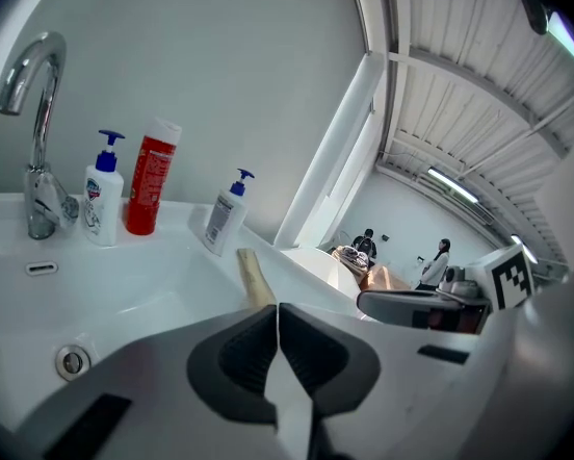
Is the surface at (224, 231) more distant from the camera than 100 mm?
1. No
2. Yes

2

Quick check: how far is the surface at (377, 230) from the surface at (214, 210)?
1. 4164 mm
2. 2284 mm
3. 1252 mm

1

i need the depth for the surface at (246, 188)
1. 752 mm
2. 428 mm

1

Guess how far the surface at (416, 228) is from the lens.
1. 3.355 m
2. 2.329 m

1

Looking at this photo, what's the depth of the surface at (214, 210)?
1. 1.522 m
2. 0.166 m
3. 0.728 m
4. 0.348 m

4

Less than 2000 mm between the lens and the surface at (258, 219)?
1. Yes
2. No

1

